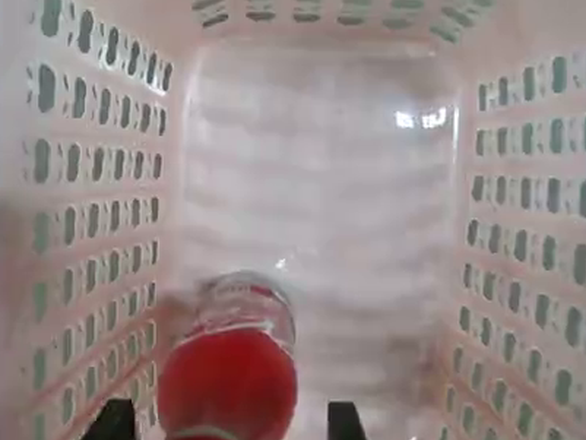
The Pepsi at [224, 389] — depth (cm)?
Answer: about 17.3 cm
Looking at this photo, would you say the spot at [344, 203] is nearer to the camera than the spot at [25, 110]?
Answer: nope
Give me the range from the camera to the spot at [81, 332]. Give it in cm.
Answer: about 21.0 cm
Which one's nearer, the spot at [221, 78] or the spot at [56, 51]?
Answer: the spot at [56, 51]
Estimate depth: the spot at [382, 396]. Give it in cm.
Answer: about 31.7 cm
distance from camera to the spot at [385, 180] (cm)?
Answer: about 30.6 cm
